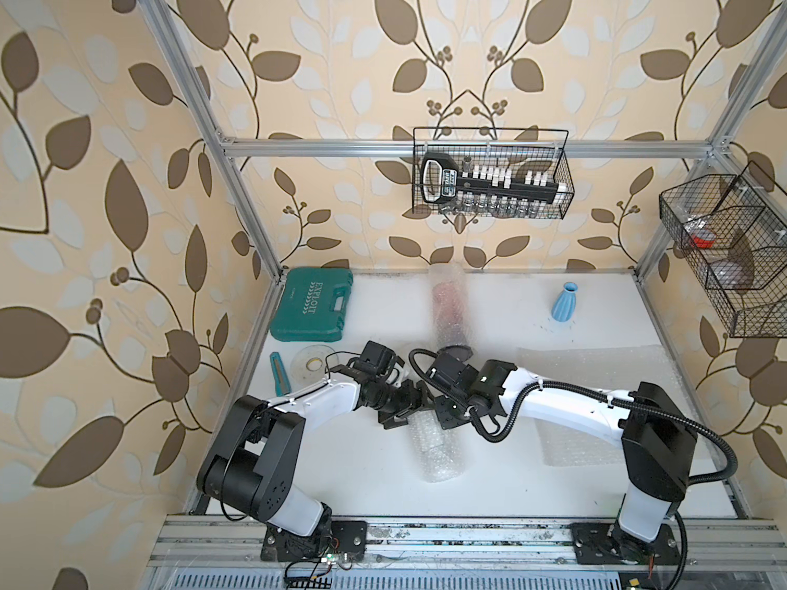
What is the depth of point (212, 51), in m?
0.798
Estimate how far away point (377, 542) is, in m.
0.763
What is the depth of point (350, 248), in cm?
119.8
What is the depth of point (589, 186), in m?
1.030
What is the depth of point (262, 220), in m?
1.126
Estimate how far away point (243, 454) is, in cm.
48.1
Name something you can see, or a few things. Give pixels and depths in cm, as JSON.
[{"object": "green plastic tool case", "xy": [312, 304], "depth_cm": 108.3}, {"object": "red item in basket", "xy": [694, 241], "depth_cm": 82.7}, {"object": "black socket tool set", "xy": [485, 189], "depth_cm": 84.6}, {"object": "aluminium frame rail base", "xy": [412, 572], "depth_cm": 72.6}, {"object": "bubble wrapped red vase", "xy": [449, 287], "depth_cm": 105.9}]
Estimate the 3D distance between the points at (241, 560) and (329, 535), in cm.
20.1
